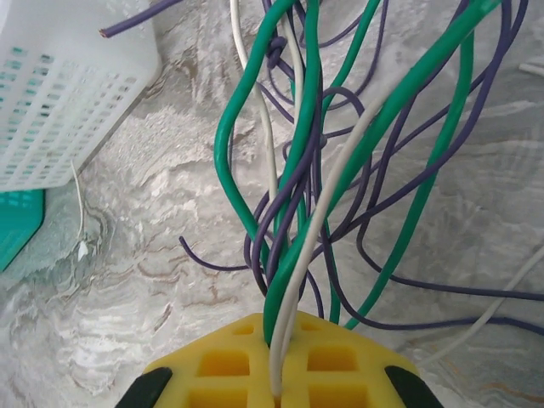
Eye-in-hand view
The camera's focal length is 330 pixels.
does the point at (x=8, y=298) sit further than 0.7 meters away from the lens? No.
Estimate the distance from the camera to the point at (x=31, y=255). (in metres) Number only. 0.406
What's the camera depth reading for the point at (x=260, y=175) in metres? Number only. 0.174
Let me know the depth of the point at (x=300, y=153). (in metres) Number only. 0.071
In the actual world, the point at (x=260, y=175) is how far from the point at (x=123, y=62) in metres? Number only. 0.138
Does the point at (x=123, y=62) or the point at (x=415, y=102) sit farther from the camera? point at (x=123, y=62)
